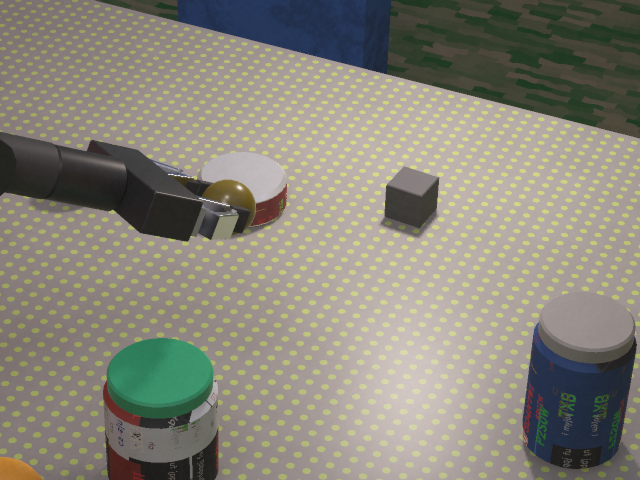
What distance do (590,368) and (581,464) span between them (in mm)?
97

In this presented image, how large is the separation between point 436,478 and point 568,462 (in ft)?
0.346

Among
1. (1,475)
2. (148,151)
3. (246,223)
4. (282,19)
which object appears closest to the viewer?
(1,475)

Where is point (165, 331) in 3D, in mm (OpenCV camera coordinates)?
(-134, 79, 1569)

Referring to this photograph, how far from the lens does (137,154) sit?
1451 millimetres

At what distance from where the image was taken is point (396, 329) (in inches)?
62.21

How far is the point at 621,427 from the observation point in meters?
1.437

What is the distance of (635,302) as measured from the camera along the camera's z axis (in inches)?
63.81

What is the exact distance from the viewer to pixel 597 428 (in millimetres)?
1412

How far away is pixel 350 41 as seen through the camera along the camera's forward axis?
11.136 feet

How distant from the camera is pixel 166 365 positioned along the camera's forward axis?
1367mm

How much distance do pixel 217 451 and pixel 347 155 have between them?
0.480 m

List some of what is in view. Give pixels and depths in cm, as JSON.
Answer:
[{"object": "block", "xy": [411, 197], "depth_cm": 168.8}]

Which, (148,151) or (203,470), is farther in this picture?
(148,151)

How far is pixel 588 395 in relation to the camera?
139.0 cm

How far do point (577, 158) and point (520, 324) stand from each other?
0.918 ft

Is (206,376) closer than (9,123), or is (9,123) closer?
(206,376)

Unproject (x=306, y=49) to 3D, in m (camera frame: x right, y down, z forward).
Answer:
(-0.026, -0.363, 3.447)
